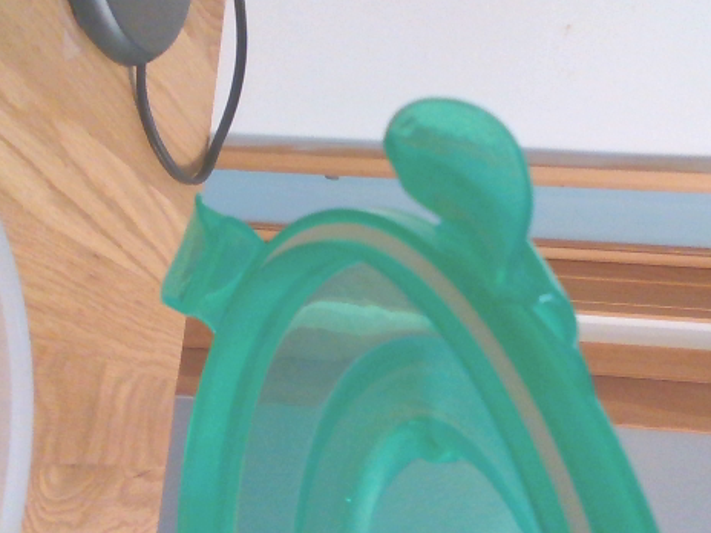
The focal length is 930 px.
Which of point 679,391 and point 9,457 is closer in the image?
point 9,457

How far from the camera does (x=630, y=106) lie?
2.532 feet

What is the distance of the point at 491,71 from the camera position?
750 millimetres

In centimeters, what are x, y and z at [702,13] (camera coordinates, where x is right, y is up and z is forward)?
(25.0, 18.3, 66.6)

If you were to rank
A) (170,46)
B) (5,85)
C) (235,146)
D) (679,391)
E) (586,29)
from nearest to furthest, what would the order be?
1. (5,85)
2. (170,46)
3. (586,29)
4. (235,146)
5. (679,391)

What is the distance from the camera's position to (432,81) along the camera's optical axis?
770 millimetres

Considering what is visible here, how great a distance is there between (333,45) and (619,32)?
8.71 inches

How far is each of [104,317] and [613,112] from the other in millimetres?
490

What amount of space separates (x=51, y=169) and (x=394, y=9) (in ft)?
1.188

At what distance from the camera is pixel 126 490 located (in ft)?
1.682

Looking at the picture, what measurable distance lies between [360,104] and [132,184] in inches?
13.81

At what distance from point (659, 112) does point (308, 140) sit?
313 mm

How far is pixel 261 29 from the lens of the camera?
0.733 metres

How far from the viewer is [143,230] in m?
0.511

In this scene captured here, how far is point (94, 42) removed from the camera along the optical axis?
43.8 cm

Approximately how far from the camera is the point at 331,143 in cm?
86.9

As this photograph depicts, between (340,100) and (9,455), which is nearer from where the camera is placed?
(9,455)

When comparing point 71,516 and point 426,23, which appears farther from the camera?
point 426,23

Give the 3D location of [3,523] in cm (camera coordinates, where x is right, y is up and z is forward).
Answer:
(-14.2, -10.4, 38.4)

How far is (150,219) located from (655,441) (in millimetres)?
1740

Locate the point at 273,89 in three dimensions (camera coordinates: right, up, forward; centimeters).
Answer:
(-7.0, 15.2, 80.1)

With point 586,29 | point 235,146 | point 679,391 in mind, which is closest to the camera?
point 586,29

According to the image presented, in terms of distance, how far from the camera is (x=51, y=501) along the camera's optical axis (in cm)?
43.4
